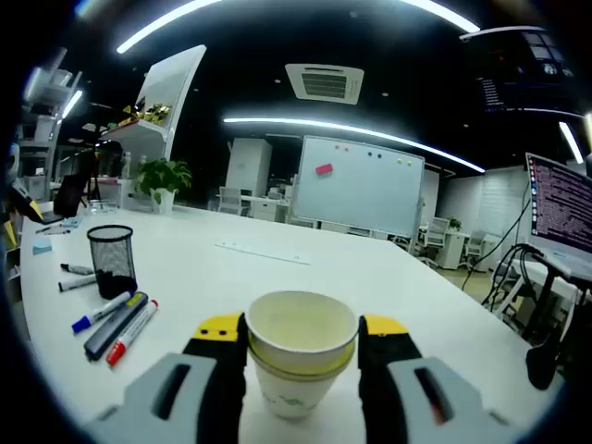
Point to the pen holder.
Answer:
(112, 260)

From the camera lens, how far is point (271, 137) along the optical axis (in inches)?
221.16

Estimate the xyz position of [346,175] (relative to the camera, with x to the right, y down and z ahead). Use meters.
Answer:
(0.287, -0.319, 1.279)

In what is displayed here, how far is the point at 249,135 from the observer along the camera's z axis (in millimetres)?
5410

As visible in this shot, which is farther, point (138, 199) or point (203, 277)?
point (138, 199)

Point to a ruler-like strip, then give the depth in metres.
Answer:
[263, 252], 0.560 metres

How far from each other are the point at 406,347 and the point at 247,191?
18.923ft

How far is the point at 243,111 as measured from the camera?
11.920 ft

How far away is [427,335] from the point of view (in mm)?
225

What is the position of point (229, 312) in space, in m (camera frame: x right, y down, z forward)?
(-0.109, 0.132, 0.248)

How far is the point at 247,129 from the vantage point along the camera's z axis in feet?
16.87

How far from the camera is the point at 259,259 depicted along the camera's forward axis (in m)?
0.49

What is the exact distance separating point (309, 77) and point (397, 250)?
234.4 cm

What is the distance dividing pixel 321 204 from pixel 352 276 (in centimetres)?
89.6

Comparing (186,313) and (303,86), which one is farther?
(303,86)

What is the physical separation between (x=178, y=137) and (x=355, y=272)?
4793mm

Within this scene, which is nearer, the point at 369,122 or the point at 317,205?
the point at 317,205

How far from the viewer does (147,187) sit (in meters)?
0.78

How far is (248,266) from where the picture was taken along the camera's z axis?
43.2cm
